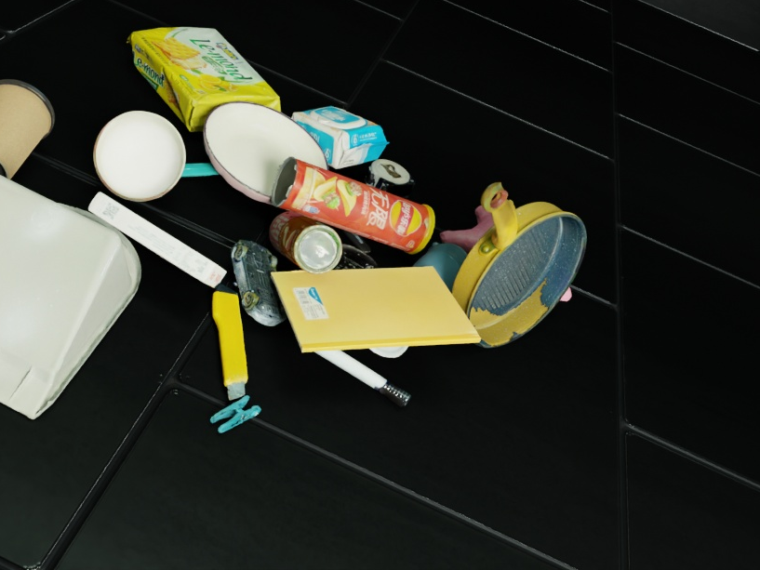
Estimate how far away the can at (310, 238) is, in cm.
102.8
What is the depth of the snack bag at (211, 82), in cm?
131.9
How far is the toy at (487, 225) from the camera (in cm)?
119.2
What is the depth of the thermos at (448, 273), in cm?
106.8
